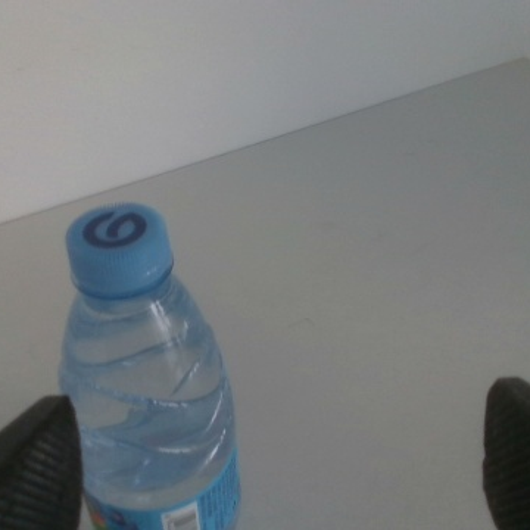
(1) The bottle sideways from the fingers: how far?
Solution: Left 0.034 m
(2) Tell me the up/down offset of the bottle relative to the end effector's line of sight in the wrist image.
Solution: Down 0.096 m
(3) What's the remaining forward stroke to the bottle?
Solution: 0.110 m
